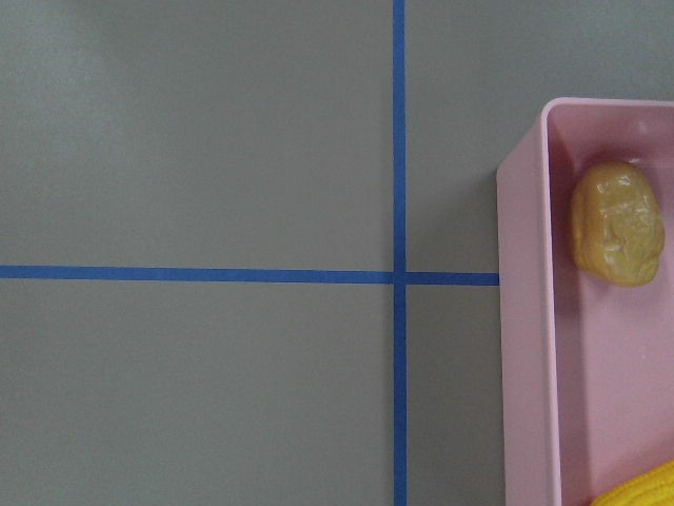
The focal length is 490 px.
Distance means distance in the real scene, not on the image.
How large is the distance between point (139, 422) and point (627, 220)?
392mm

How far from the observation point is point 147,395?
379 millimetres

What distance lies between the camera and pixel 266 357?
1.263 ft

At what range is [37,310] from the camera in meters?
0.383

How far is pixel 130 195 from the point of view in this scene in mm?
395

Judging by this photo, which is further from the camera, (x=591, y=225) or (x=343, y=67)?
(x=343, y=67)

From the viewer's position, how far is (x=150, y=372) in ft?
1.250

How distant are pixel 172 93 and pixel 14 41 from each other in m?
0.140

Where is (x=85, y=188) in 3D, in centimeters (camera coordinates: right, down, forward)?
(-20.3, -5.5, 39.4)

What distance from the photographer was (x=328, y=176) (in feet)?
1.317

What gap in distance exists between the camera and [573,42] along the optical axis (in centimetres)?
42.1

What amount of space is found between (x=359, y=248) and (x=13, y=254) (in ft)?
0.903

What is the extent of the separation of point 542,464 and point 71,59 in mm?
465

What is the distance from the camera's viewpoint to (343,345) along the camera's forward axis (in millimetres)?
388

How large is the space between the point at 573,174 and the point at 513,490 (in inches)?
9.96

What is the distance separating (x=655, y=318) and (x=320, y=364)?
0.894 ft

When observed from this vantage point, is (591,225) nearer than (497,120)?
Yes

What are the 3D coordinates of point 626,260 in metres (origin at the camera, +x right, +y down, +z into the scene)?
(0.208, 0.004, 0.352)

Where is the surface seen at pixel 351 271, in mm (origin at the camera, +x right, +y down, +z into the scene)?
(11, 12, 394)

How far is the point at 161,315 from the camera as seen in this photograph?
0.386m
